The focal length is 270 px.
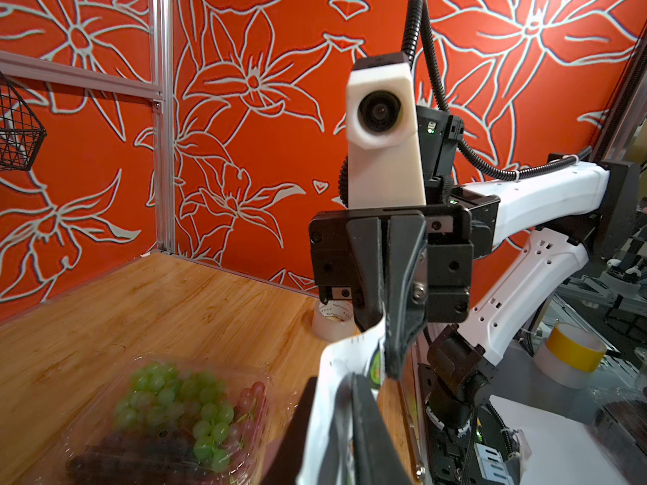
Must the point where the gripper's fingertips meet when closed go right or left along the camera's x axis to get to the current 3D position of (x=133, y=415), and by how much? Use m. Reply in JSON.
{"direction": "left", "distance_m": 0.216}

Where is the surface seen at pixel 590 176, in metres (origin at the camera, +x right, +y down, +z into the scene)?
(0.321, -0.074, 0.312)

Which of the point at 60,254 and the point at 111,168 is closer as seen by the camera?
the point at 60,254

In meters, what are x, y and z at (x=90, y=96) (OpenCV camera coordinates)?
(-0.471, -0.277, 0.560)

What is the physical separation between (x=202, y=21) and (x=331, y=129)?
1.300 ft

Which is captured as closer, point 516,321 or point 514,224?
point 514,224

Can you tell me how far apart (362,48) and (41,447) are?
31.74 inches

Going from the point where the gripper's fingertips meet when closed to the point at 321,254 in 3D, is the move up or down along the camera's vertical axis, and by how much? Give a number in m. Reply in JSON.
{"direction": "up", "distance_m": 0.040}

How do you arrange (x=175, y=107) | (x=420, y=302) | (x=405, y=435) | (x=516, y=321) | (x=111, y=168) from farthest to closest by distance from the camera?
(x=175, y=107), (x=111, y=168), (x=405, y=435), (x=516, y=321), (x=420, y=302)

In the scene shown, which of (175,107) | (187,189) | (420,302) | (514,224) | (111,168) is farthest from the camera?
(187,189)

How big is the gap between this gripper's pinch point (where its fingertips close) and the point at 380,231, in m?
0.08

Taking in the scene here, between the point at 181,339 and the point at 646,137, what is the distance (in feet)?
3.17

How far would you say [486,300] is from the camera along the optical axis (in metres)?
0.40

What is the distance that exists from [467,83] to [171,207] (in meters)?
0.83

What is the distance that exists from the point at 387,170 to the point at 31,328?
2.119ft

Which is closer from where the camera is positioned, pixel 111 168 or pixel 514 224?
pixel 514 224

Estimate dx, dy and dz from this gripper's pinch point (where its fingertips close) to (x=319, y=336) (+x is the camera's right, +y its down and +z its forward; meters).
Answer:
(-0.011, 0.137, 0.484)

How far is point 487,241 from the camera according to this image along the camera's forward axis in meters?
0.22

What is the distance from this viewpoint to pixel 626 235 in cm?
34.2

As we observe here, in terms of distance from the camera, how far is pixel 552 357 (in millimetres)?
579

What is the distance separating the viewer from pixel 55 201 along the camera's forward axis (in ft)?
1.80

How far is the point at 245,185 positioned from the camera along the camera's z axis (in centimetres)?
76.5

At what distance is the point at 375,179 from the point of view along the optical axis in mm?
173

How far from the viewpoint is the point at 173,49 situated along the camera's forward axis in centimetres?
69.0

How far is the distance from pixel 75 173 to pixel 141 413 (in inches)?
19.83

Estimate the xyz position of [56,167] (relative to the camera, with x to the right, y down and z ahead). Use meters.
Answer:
(-0.511, -0.135, 0.536)

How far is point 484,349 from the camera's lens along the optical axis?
1.244 feet
